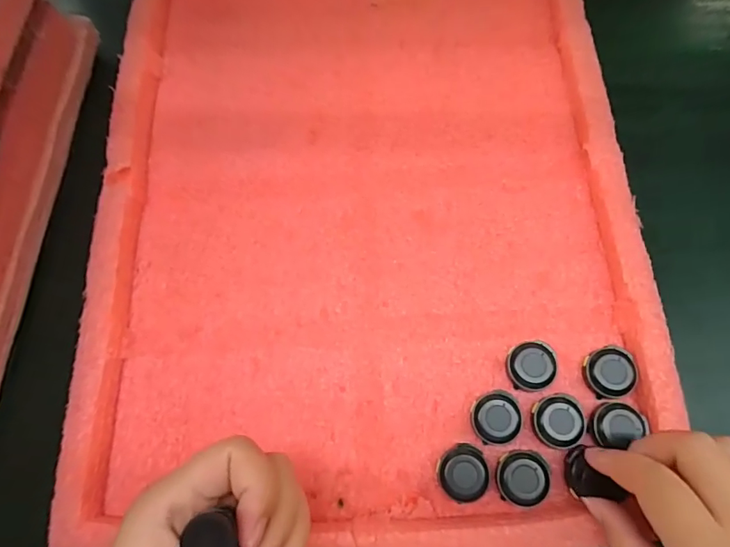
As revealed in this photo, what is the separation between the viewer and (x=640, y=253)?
27.2cm

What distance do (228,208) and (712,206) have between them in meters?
0.360

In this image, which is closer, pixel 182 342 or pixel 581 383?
pixel 581 383

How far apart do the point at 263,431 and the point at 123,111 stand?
25.7 centimetres

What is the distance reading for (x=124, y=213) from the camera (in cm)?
32.2

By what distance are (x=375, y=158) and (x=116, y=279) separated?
0.639 ft

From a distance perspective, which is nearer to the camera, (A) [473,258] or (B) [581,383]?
(B) [581,383]

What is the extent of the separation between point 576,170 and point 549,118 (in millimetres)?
47

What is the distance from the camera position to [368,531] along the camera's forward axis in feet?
0.804

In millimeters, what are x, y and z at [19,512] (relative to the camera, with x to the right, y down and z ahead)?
(-240, 167, 332)

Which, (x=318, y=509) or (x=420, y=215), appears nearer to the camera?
(x=318, y=509)

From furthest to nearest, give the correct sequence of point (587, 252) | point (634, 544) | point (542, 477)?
point (587, 252), point (542, 477), point (634, 544)

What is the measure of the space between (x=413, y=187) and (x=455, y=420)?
163 millimetres

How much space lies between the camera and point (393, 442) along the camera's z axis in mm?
272

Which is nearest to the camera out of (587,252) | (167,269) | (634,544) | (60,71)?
(634,544)

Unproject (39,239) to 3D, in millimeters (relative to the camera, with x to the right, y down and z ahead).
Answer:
(-240, -25, 351)

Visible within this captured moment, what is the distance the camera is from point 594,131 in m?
0.299

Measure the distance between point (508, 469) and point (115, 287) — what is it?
272 millimetres

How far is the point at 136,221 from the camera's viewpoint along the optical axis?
0.330m

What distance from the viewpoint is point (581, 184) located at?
1.009ft

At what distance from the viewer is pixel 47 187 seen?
35.7cm

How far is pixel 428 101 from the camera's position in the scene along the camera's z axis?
340mm

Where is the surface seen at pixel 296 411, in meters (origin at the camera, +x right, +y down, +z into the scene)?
(-0.042, 0.087, 0.284)
